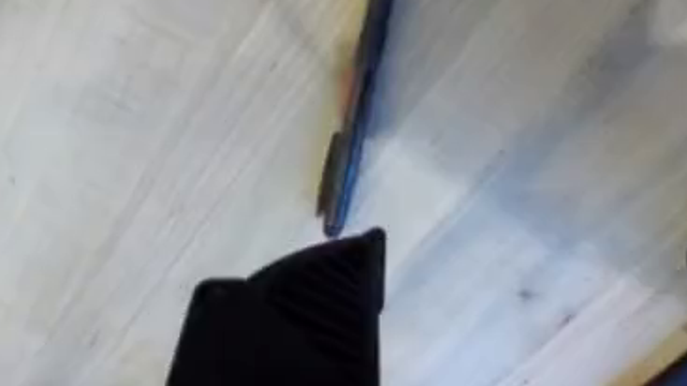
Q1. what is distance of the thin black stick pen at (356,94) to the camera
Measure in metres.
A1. 0.315 metres from the camera.

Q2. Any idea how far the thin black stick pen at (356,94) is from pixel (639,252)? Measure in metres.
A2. 0.160 metres

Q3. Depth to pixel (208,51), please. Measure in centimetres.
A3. It's 32.8 centimetres away.

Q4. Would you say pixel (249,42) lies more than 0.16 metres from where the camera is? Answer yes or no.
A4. Yes.

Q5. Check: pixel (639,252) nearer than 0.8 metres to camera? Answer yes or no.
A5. Yes.

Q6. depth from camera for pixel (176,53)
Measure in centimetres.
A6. Looks like 33.2 centimetres.

